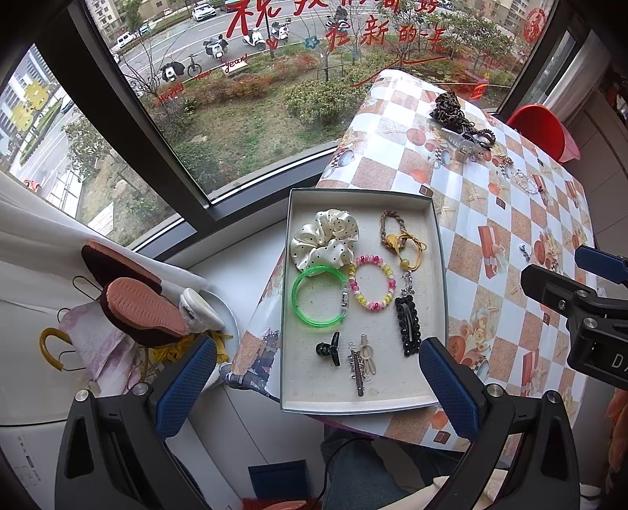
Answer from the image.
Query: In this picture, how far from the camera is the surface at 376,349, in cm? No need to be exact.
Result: 30
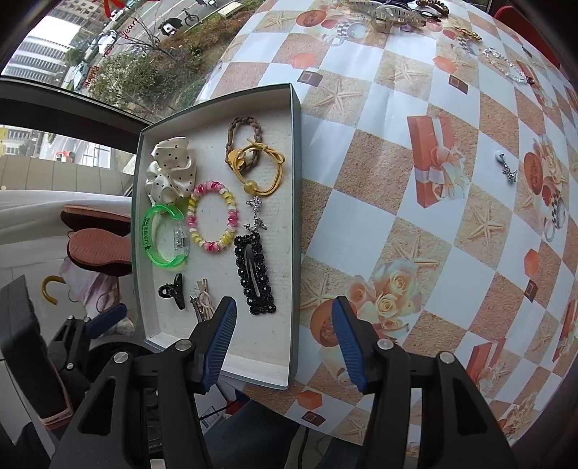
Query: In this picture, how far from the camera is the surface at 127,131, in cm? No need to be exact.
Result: 46
